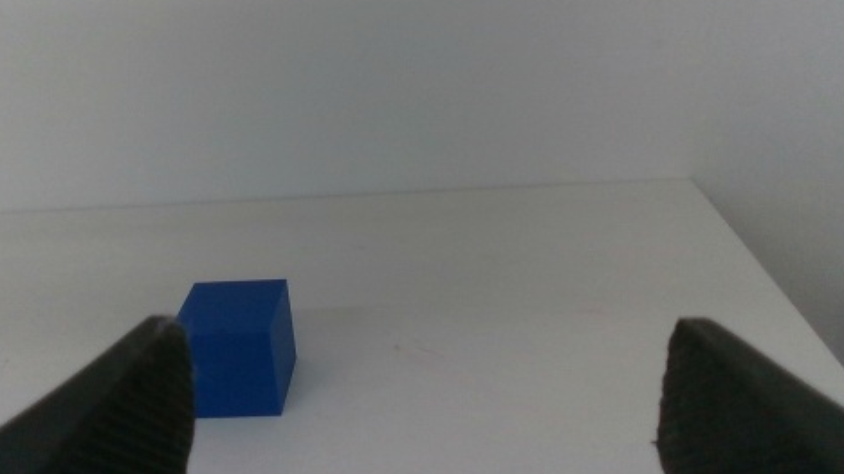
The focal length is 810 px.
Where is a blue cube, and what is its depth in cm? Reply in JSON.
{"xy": [238, 348], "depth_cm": 39.4}
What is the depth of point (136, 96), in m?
0.66
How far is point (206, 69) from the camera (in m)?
0.65
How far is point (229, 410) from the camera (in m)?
0.41
